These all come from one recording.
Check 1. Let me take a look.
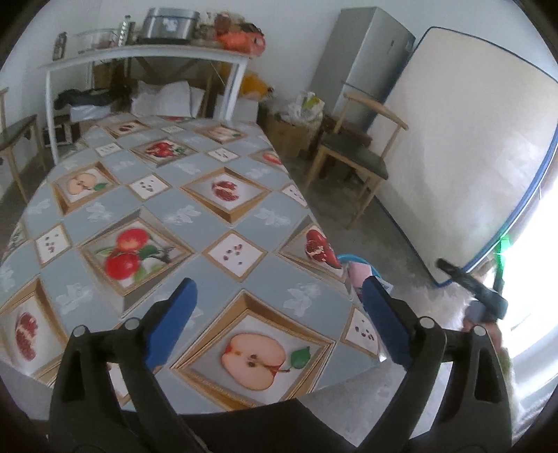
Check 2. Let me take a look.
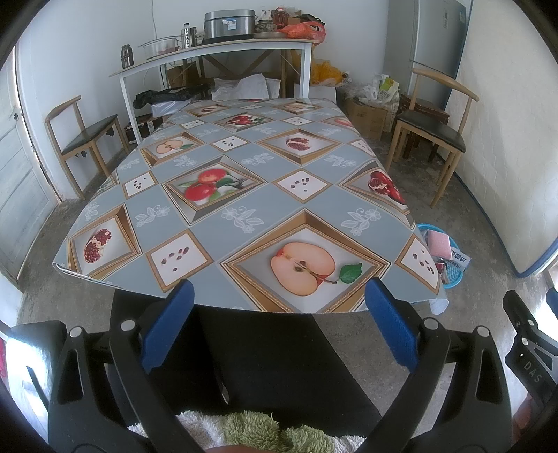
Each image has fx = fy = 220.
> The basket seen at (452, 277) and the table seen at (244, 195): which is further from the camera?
Probably the basket.
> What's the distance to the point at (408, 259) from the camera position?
I'd estimate 0.22 m.
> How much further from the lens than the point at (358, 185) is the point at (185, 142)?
0.13 m.
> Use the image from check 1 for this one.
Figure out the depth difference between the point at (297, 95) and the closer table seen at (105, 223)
The gap is 1.83 m.
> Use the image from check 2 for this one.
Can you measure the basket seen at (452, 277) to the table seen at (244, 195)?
approx 0.70 m
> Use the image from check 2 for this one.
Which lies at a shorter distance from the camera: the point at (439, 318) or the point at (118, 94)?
Going with the point at (439, 318).
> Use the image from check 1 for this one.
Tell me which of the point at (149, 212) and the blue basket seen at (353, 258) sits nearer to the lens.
The point at (149, 212) is nearer the lens.
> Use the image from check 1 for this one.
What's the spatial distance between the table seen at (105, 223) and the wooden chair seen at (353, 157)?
approx 1.06 m
